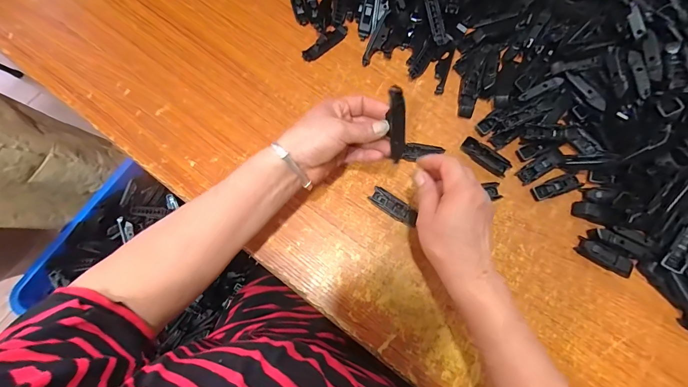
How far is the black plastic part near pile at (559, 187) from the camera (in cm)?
41.9
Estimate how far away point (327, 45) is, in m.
0.455
